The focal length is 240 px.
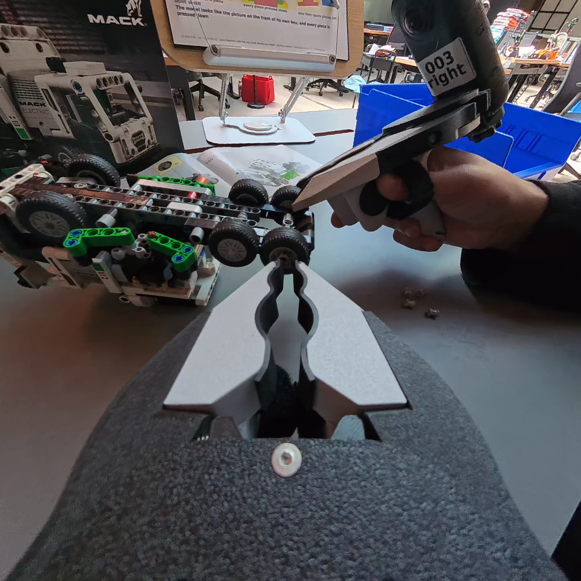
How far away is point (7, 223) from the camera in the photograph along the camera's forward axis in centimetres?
14.7

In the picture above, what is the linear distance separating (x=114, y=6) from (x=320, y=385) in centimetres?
42.7

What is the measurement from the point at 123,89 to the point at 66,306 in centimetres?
27.9

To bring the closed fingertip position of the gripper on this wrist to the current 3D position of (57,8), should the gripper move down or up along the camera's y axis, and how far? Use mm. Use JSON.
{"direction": "up", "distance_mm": 261}

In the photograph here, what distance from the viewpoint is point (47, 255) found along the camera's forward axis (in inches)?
5.91

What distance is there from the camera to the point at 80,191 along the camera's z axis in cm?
16.0

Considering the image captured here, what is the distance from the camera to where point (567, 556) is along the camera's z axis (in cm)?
13.1

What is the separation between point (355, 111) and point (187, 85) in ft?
4.438

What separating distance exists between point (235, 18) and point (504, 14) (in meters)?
4.820

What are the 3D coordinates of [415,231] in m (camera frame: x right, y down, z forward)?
(0.112, -0.053, 0.218)

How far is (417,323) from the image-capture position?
0.738 feet

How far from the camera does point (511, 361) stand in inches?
8.11

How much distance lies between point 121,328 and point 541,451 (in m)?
0.317

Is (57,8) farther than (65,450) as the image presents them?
Yes

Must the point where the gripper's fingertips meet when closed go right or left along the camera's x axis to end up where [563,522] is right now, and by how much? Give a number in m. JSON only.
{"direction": "right", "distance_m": 0.156}

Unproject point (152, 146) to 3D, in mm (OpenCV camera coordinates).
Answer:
(-203, -211, 357)

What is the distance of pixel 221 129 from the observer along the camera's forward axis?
0.513 metres

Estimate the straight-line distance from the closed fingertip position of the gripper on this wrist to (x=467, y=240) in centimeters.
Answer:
18.2

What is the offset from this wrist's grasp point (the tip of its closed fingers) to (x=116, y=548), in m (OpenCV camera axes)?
(-0.028, 0.056, -0.114)

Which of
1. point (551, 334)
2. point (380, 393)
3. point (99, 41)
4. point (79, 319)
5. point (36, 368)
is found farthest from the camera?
point (99, 41)

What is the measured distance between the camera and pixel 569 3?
4.115m

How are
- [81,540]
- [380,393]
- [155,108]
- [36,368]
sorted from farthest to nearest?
[155,108]
[36,368]
[380,393]
[81,540]

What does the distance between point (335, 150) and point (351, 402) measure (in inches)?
21.31

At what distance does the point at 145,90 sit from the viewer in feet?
1.033

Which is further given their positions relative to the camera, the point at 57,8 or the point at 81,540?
the point at 57,8

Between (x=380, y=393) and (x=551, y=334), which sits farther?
(x=551, y=334)

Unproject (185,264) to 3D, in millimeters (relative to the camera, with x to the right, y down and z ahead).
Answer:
(-63, -16, 148)
